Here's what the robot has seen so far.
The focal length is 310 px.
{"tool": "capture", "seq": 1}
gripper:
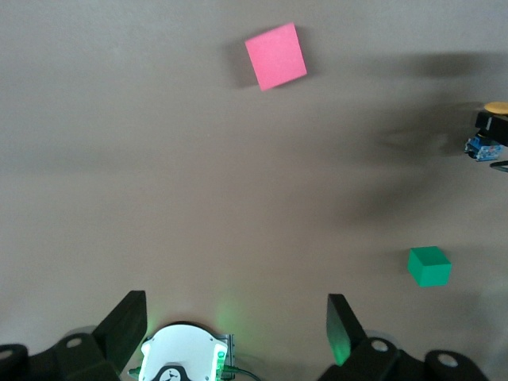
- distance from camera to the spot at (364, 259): 22.9 inches.
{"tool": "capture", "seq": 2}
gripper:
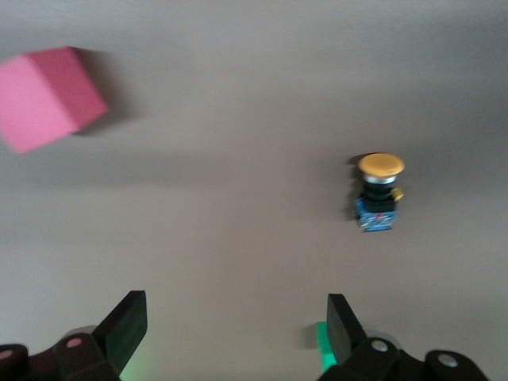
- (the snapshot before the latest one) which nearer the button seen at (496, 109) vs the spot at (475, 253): The button seen at (496, 109).
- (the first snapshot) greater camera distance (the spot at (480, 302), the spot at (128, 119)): The spot at (480, 302).
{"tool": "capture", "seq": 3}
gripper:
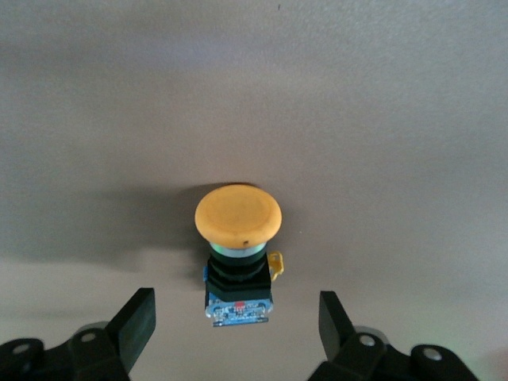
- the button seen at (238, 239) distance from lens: 5.0 inches.
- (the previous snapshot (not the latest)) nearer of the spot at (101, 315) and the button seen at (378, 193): The button seen at (378, 193).
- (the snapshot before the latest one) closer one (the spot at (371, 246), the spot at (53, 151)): The spot at (53, 151).
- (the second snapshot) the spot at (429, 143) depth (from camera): 12.1 inches.
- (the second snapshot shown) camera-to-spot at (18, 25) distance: 9.9 inches.
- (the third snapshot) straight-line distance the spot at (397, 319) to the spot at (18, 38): 11.0 inches.
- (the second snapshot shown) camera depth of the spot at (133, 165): 12.5 inches.
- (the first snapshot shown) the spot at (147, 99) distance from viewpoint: 17.2 inches.
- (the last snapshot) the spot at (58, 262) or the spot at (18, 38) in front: The spot at (18, 38).
